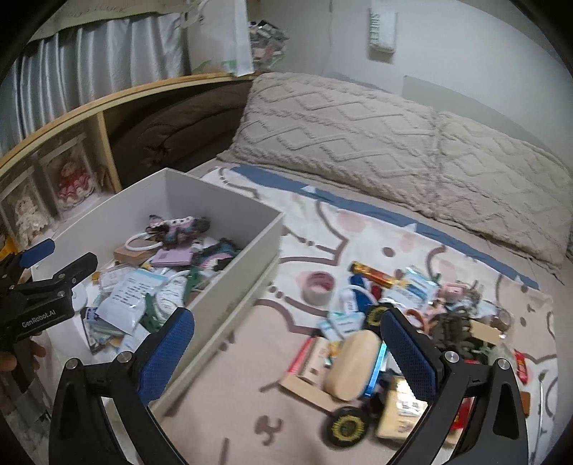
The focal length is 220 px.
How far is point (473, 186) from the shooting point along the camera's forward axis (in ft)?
1.528

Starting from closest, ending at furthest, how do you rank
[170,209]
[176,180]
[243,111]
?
[176,180] → [170,209] → [243,111]

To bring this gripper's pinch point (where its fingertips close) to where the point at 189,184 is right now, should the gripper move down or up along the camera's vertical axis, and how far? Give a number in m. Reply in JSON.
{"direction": "up", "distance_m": 0.144}

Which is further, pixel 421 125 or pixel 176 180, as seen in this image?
pixel 421 125

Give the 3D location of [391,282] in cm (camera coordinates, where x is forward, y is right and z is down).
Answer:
(32.5, 16.7, 5.6)

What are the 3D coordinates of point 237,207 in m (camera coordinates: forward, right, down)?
(0.318, -0.074, -0.058)

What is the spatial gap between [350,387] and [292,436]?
0.275 feet

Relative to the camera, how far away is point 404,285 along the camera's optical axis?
12.00 inches

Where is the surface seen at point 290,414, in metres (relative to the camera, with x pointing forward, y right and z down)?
(0.193, 0.003, 0.185)

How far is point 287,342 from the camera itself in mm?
268

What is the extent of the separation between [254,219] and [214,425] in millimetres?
277

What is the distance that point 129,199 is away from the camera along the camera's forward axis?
1.005 feet

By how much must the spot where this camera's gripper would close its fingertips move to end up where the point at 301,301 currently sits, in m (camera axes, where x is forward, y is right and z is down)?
(0.190, 0.019, 0.043)

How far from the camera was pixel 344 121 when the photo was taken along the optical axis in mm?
565

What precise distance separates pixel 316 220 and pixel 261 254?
21.4cm

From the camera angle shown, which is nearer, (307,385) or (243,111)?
(307,385)

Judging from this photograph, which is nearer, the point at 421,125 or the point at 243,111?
the point at 421,125

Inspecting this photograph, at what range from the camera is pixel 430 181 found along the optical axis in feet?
1.760

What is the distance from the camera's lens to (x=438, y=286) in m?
0.295

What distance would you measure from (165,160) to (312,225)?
0.437 meters

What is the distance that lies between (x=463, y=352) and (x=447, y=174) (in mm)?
551

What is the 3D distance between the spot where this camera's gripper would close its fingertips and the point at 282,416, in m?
0.162

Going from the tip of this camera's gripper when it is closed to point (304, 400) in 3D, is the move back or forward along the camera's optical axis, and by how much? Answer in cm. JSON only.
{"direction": "forward", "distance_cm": 7.7}

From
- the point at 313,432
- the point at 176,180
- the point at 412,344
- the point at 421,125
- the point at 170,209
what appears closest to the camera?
the point at 412,344

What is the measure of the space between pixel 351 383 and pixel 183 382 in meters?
0.182

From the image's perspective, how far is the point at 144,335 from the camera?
19.4 cm

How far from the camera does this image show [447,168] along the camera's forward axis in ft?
1.701
